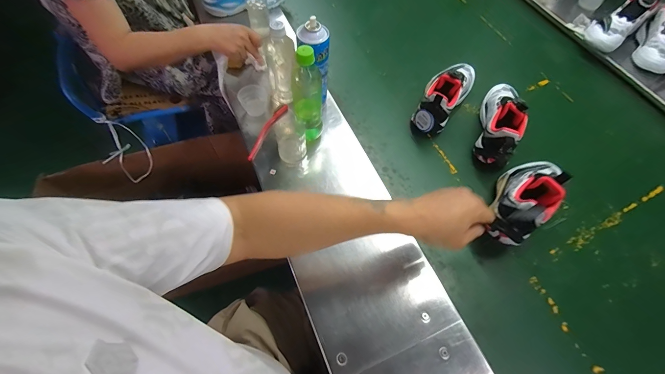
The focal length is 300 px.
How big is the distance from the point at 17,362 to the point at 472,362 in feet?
1.742

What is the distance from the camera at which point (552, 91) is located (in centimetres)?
81.5

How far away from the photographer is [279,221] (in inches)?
14.80

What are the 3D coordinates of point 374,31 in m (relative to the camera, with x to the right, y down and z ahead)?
(0.125, -0.464, 0.890)

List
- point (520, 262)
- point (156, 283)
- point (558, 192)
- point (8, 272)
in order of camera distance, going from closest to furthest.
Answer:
point (8, 272)
point (156, 283)
point (558, 192)
point (520, 262)

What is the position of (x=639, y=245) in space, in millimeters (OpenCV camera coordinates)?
(630, 119, 612)

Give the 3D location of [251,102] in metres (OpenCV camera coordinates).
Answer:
(-0.193, -0.202, 0.713)

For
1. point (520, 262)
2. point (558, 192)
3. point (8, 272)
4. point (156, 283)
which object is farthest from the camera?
point (520, 262)

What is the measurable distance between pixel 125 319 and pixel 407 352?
40.3 cm

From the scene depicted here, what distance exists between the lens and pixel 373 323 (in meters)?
0.497

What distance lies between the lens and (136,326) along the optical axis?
0.242m

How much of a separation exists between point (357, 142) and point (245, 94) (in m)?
0.286

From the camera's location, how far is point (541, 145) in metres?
0.732

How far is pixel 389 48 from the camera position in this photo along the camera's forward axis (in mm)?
865

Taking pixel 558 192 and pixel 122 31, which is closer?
pixel 558 192

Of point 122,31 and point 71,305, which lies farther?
point 122,31

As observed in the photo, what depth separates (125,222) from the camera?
26.7cm

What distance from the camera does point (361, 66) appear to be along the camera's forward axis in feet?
2.748

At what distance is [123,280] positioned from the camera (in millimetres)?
247

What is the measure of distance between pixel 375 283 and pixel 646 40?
1027 mm

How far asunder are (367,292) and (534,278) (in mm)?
329

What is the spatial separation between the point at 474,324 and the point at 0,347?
0.581 metres
